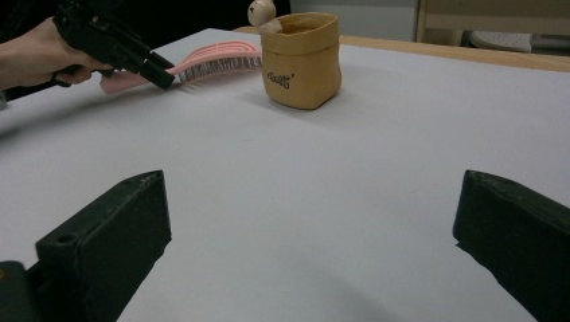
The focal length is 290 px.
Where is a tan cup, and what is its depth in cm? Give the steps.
Position in the image: (301, 67)
Opposite edges: (262, 63), (337, 59)
Size in pixels = √((337 − 262)² + (63 − 59)²) = 75 px
Actual size ≈ 7.5 cm
Distance = focal length × actual size ÷ size in pixels = 290 × 7.5 ÷ 75 = 29.0 cm
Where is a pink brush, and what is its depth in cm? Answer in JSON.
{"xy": [229, 57], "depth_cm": 39.2}
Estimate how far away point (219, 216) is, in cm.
20.4
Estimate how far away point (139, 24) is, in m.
1.229
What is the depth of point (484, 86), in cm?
28.3
